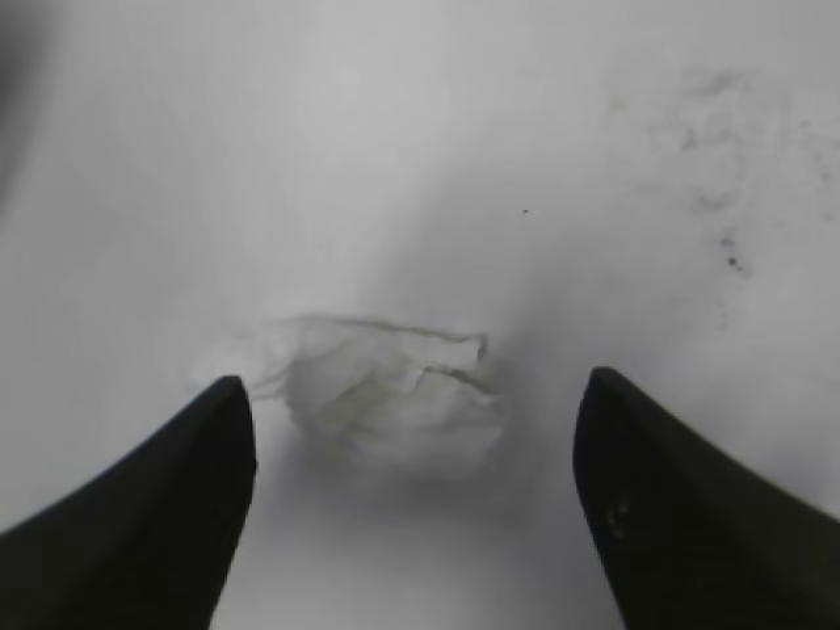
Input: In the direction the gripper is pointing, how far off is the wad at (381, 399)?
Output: 2.9 cm
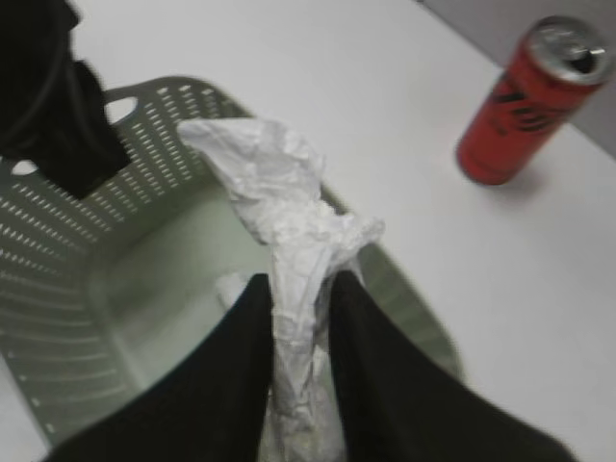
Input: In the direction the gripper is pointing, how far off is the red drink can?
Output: 21.8 cm
